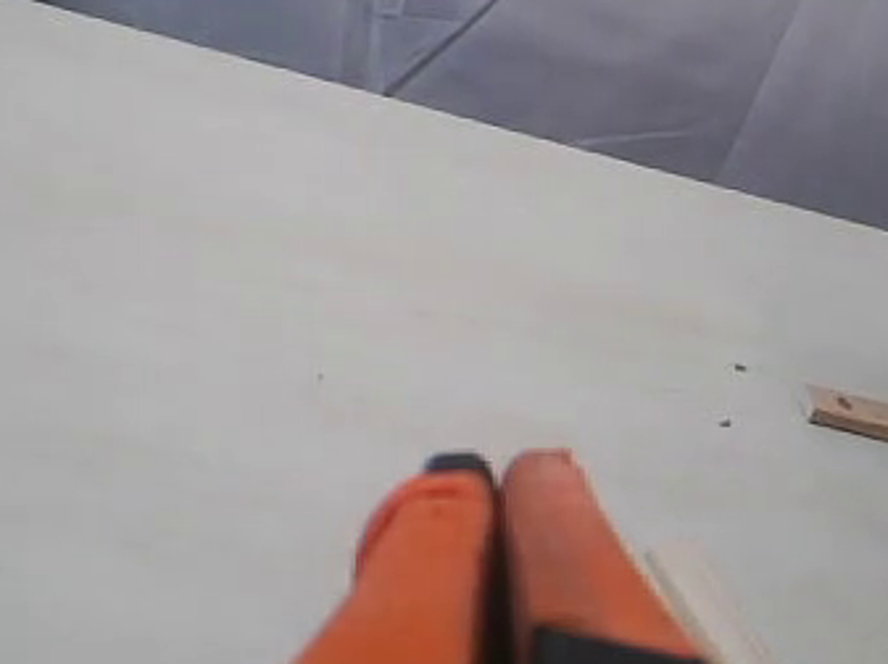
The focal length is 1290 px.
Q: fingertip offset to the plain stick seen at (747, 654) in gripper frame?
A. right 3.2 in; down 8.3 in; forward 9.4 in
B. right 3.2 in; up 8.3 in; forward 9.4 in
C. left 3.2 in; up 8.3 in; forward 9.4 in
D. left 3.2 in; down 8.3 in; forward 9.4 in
A
